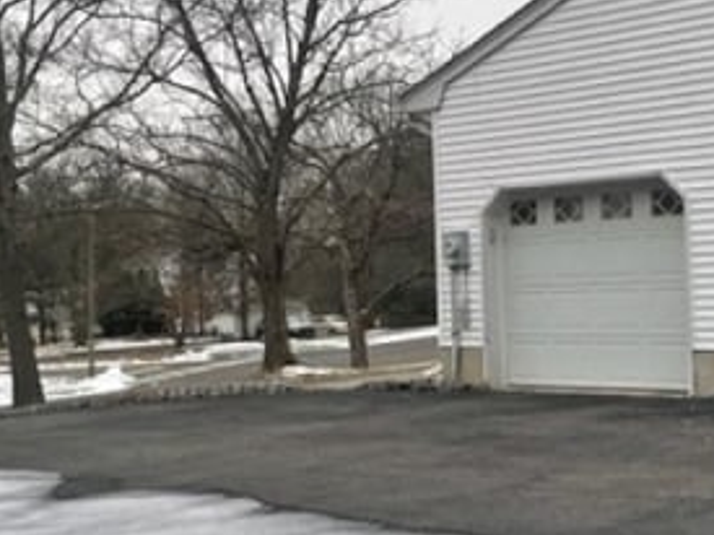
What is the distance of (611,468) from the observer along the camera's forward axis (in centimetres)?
791

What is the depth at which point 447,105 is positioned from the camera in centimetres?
1366

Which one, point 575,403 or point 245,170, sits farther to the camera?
point 245,170

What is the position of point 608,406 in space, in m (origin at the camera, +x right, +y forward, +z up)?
(2.53, 11.31, -1.40)

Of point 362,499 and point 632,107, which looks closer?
point 362,499

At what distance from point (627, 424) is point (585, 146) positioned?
11.6 ft

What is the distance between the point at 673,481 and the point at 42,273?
35.1 meters

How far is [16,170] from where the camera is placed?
23328 millimetres

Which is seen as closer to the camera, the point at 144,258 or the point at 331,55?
the point at 331,55

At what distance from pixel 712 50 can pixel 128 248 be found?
17.8 metres

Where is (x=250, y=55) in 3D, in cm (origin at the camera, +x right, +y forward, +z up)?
(-209, 2347, 425)

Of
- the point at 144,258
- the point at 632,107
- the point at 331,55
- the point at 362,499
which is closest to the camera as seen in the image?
the point at 362,499

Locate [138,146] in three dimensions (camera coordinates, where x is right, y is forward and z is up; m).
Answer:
(-4.21, 23.13, 2.36)

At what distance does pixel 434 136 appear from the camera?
45.3 feet

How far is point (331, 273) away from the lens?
36287mm

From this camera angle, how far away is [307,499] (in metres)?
7.39

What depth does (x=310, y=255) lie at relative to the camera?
28144mm

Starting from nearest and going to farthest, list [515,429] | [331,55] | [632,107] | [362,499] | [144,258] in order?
[362,499]
[515,429]
[632,107]
[331,55]
[144,258]

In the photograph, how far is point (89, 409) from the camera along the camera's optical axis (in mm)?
14726

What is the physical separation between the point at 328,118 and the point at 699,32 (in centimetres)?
1380

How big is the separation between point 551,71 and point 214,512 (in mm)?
7231

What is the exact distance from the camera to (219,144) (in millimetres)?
23752

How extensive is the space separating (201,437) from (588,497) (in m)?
4.72
